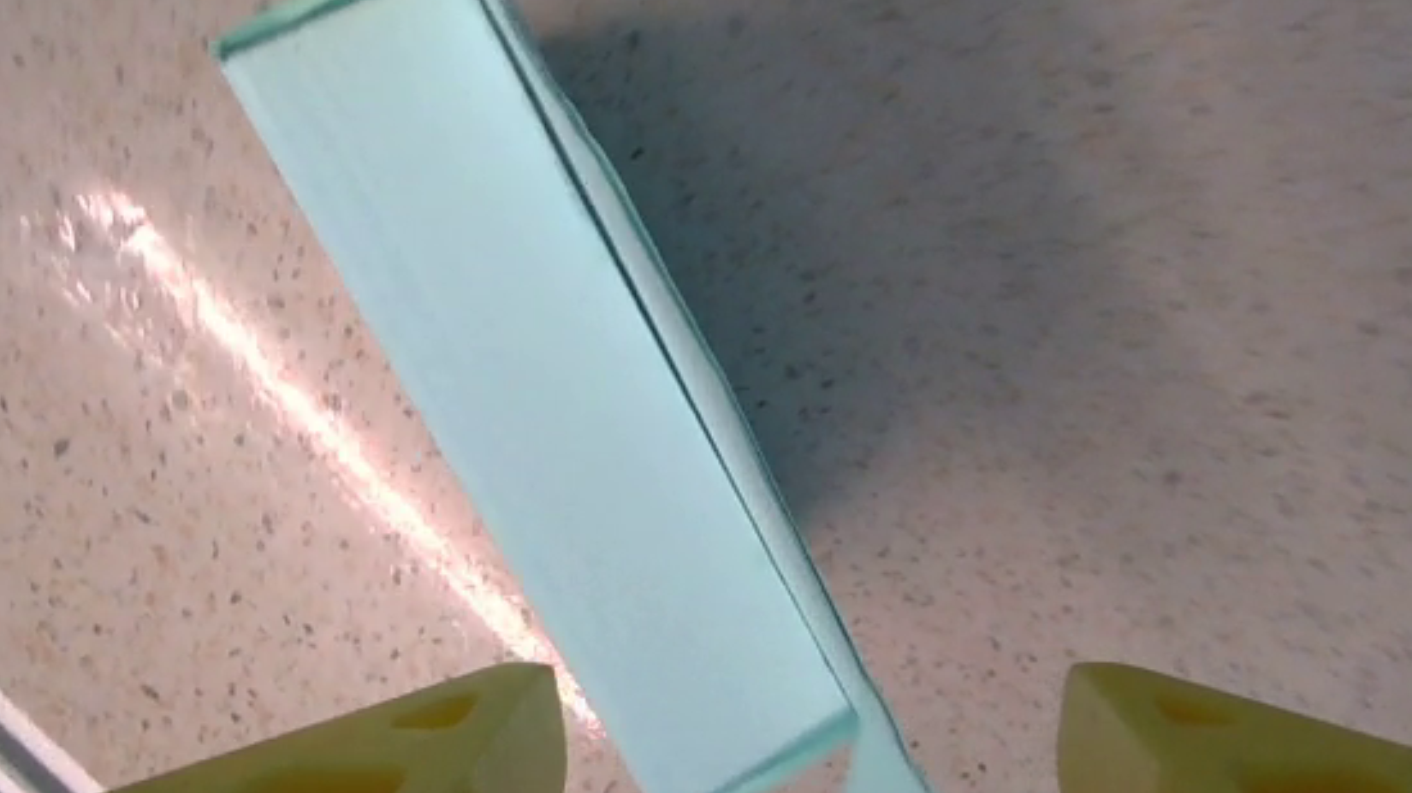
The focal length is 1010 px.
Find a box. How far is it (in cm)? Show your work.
Pixel: (535, 406)
Edges: (437, 441), (681, 304)
Span in the image = √((681 − 437)² + (441 − 304)²) = 280 px
True span ≈ 4.5 cm
Depth = focal length × true span / span in the image = 1010 × 4.5 / 280 = 16.2 cm
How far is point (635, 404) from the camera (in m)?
0.167
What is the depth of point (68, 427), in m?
0.271
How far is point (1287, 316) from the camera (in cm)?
27.6
